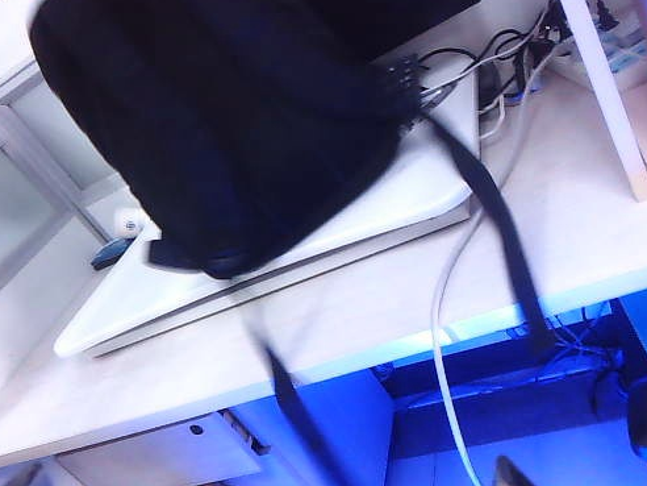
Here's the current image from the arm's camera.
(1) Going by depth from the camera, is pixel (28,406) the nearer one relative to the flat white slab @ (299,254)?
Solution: No
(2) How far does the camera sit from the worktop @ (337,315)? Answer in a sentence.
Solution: From the lens, the worktop @ (337,315) is about 0.699 m away.
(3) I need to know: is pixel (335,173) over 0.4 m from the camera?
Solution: Yes
